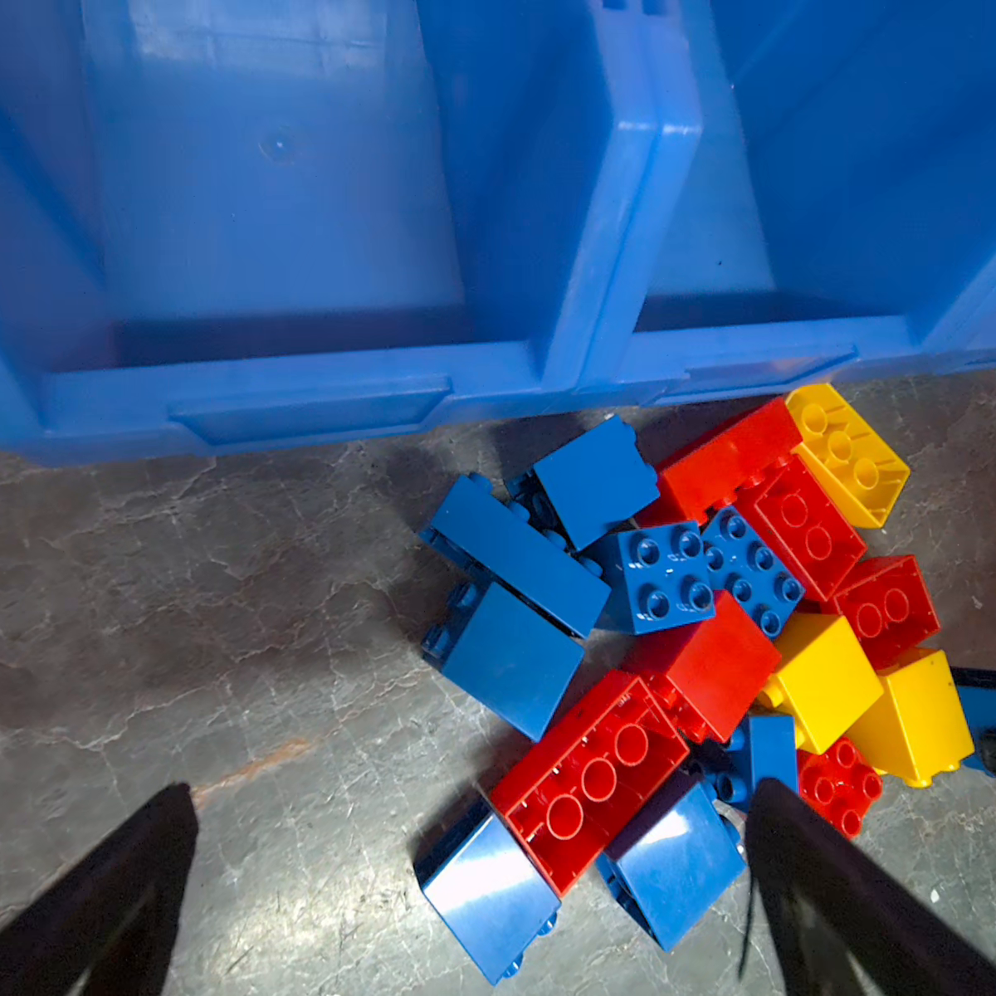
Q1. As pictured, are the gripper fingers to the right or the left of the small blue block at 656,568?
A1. left

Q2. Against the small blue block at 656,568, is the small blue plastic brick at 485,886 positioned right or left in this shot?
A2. left

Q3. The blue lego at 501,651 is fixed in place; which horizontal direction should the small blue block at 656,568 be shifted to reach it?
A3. left

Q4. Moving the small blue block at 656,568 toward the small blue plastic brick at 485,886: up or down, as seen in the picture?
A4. down

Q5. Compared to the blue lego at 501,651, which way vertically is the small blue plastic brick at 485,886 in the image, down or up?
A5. down

